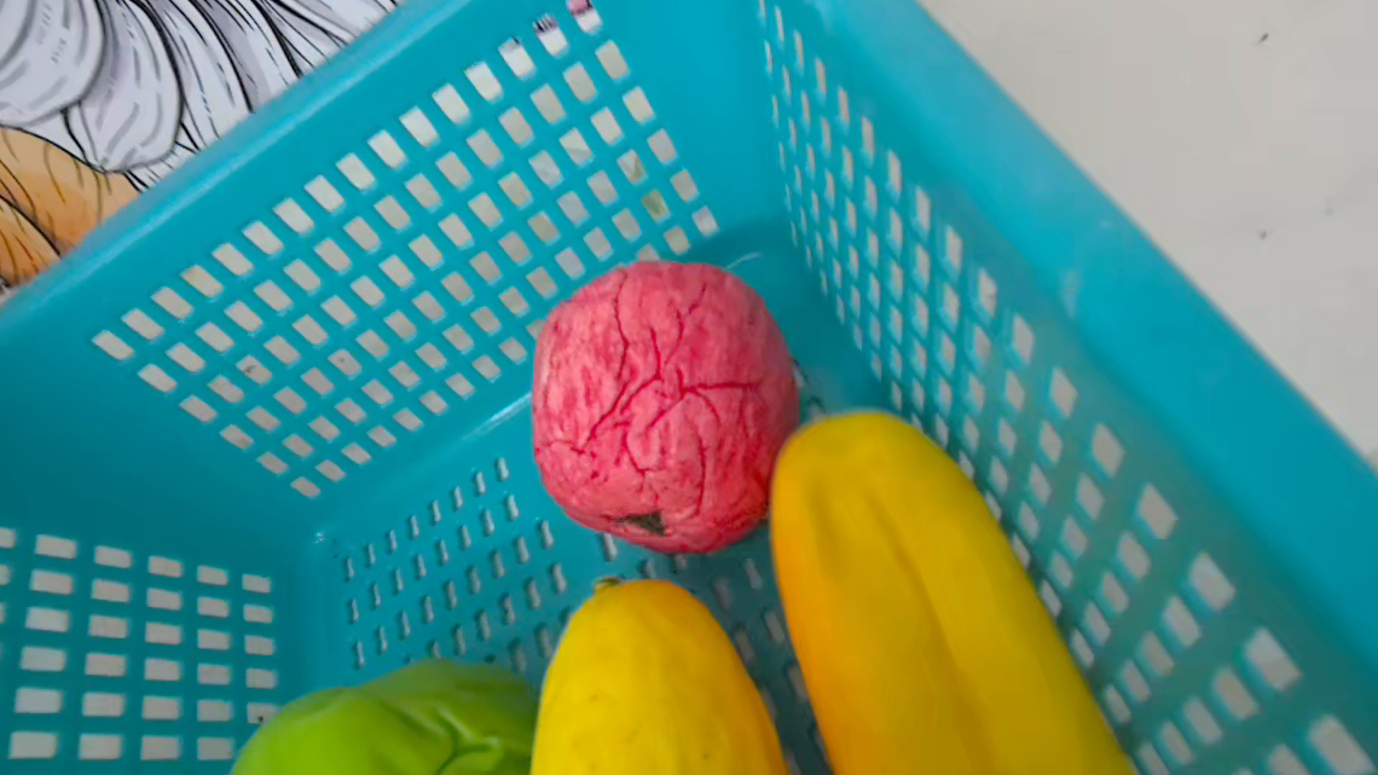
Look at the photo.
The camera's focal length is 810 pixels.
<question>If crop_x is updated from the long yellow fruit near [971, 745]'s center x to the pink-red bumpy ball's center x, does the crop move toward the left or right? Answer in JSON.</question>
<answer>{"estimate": "left"}</answer>
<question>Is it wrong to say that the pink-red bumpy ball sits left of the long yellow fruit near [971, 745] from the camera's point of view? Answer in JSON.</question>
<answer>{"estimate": "no"}</answer>
